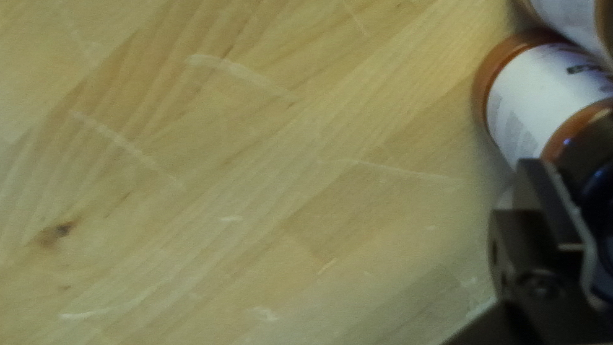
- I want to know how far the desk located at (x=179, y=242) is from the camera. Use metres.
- 0.260 metres
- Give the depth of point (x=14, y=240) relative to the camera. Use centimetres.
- 26.1 centimetres
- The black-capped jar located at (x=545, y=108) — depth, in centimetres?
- 16.5 centimetres
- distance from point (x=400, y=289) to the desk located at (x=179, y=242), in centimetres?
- 9.0 centimetres
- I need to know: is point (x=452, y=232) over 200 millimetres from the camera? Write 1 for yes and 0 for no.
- 1
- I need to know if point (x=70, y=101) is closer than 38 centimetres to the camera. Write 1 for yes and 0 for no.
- 1
